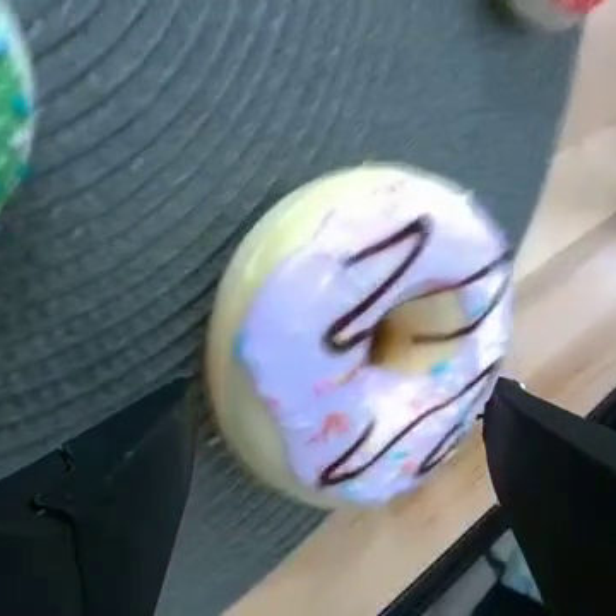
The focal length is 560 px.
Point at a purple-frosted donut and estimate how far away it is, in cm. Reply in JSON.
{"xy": [365, 356], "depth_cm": 12.7}
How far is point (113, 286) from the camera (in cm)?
11.4
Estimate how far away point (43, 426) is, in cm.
11.3
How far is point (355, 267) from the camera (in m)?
0.115
